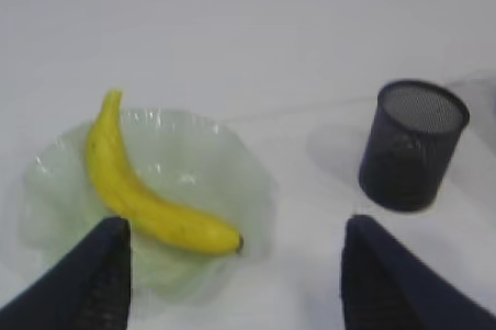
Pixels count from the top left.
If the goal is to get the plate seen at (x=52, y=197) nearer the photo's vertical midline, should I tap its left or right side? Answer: left
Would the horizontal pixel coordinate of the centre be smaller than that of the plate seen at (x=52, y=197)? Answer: no
